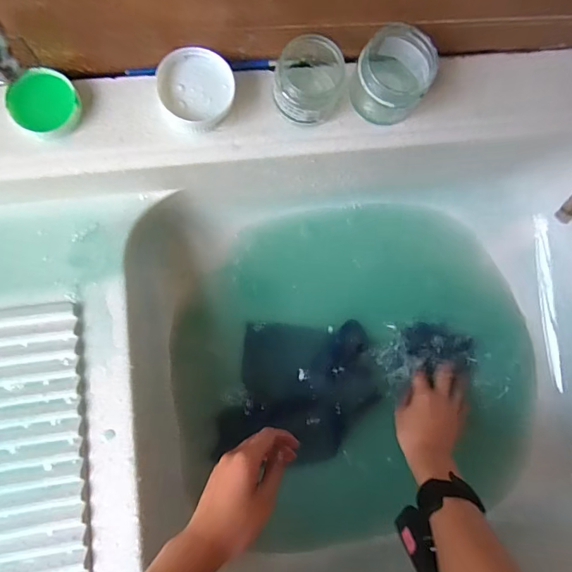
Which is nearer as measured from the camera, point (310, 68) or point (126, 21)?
point (126, 21)

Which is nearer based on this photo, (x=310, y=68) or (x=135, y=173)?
(x=310, y=68)

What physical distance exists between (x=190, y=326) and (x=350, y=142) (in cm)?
28.8

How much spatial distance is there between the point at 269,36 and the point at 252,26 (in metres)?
0.018

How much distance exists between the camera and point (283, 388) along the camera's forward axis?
551 mm

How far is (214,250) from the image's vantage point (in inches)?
21.37

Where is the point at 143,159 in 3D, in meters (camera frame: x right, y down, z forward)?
(-0.129, -0.115, 0.399)

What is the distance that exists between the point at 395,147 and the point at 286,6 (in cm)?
15.8

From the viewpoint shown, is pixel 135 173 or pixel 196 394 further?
pixel 196 394

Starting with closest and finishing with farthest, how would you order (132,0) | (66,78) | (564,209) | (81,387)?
(132,0) < (66,78) < (81,387) < (564,209)

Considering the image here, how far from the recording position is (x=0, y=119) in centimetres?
38.2

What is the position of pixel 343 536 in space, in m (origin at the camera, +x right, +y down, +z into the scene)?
(0.071, 0.305, 0.538)

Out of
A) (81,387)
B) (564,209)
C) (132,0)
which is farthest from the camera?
(564,209)

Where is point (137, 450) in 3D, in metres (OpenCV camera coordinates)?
(-0.143, 0.159, 0.426)

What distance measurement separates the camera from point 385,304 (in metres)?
0.582

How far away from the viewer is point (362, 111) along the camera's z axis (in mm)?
406

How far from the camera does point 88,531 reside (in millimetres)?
403

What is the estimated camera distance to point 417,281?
1.904 feet

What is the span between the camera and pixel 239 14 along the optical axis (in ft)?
1.133

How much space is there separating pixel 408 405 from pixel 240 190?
323 millimetres

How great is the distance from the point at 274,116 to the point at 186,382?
0.324 meters

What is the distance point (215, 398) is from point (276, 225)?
0.752 feet

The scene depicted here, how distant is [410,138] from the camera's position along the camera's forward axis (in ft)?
1.386
